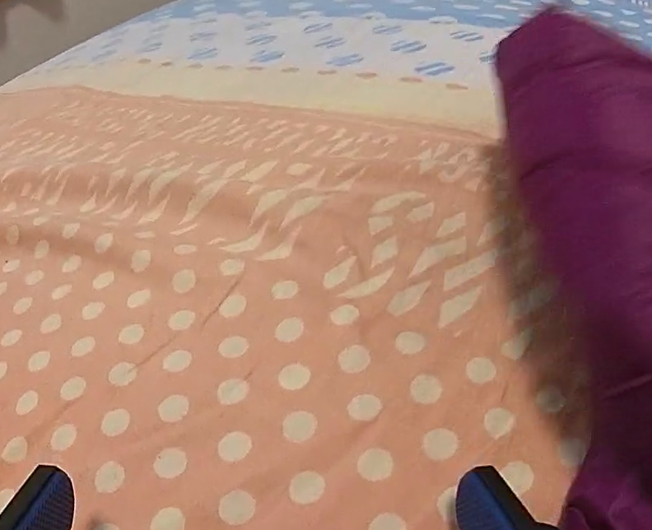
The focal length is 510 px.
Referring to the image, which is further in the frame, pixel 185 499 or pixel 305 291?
pixel 305 291

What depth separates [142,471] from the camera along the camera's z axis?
0.13 m

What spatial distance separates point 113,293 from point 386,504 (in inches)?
5.19

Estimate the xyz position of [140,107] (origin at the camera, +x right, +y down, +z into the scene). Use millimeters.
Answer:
(-133, -120, 345)

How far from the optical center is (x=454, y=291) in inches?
6.89

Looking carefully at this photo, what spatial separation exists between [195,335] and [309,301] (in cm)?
4.1

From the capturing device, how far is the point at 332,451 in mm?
131

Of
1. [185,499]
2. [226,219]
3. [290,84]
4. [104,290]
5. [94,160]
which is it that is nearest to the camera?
[185,499]

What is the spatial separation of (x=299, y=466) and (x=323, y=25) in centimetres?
44.1

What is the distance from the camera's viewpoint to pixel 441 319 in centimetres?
16.5

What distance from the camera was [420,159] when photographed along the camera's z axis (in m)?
0.24

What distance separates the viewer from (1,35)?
1132 millimetres

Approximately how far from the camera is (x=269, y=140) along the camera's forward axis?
274 millimetres

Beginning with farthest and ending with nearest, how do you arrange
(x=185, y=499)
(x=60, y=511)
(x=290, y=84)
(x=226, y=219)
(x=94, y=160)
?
(x=290, y=84) > (x=94, y=160) > (x=226, y=219) > (x=185, y=499) > (x=60, y=511)

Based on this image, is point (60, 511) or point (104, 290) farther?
point (104, 290)

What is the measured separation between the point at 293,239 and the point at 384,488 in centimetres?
10.9

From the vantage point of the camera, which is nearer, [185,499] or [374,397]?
[185,499]

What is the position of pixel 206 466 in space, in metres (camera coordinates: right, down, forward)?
(-0.033, 0.055, 0.129)

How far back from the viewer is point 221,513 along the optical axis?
0.389 ft

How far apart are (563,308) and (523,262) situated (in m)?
0.03

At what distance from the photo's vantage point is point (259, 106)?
31.7cm

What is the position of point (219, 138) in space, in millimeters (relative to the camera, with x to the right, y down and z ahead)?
(-60, -75, 285)

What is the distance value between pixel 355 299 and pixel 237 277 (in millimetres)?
45
